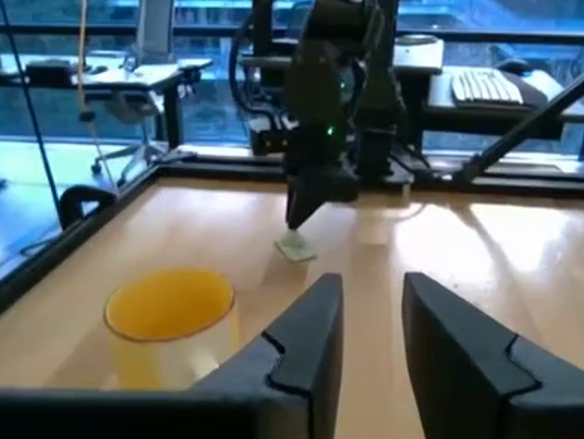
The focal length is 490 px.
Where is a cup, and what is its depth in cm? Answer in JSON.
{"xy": [169, 312], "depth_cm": 35.5}
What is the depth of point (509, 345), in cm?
7.1
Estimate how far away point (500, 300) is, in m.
0.512
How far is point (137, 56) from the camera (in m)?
2.466
